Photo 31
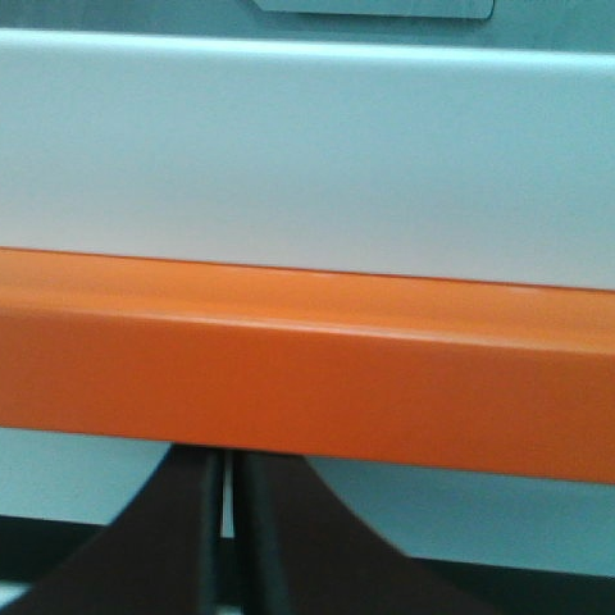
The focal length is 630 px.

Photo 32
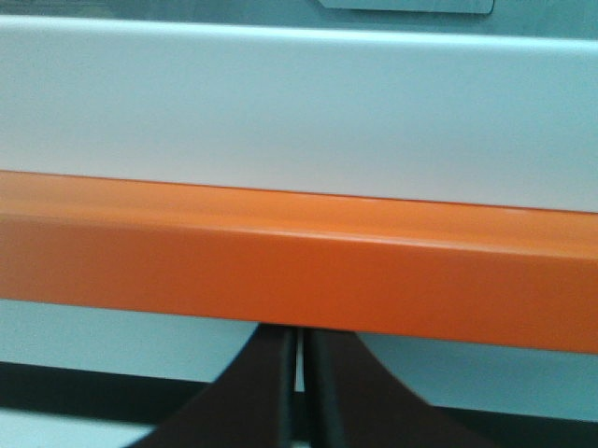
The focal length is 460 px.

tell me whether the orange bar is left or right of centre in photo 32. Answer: Right
